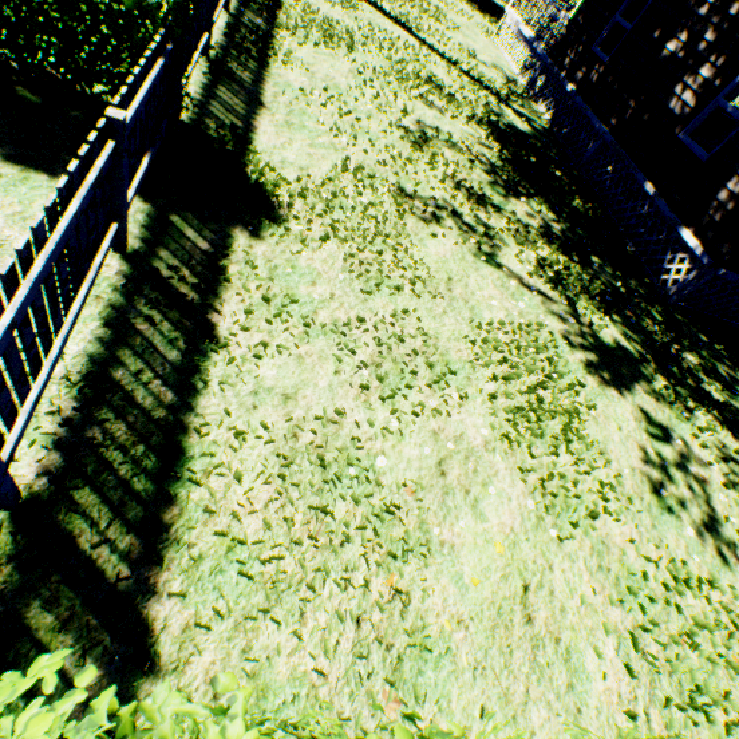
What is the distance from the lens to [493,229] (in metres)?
7.71

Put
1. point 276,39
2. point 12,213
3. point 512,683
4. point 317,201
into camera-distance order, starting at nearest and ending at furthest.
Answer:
point 512,683 → point 12,213 → point 317,201 → point 276,39

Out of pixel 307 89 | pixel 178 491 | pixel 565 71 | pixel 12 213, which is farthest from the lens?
pixel 565 71

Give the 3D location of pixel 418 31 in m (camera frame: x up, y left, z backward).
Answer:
(10.76, -1.52, -13.39)

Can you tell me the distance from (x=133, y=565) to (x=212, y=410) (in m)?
1.28

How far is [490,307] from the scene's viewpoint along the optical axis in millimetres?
6282

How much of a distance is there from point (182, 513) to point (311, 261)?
10.7 feet

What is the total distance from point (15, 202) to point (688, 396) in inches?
367

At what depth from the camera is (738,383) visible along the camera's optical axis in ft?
26.8

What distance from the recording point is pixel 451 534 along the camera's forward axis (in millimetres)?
3951

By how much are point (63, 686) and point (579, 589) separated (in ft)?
13.5

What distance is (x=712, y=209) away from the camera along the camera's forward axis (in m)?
8.32

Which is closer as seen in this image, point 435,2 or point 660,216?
point 660,216

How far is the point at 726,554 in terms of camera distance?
5.35 meters

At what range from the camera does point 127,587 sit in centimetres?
274

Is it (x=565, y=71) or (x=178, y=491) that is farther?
(x=565, y=71)

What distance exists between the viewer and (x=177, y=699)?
111cm

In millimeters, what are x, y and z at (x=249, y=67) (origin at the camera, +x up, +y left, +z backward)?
(5457, 2178, -7478)

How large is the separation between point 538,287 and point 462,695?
585 centimetres

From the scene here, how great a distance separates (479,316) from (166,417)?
4.27 metres

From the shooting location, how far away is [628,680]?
3.89 m

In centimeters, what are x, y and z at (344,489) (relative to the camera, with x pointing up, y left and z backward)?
(-104, 23, -375)
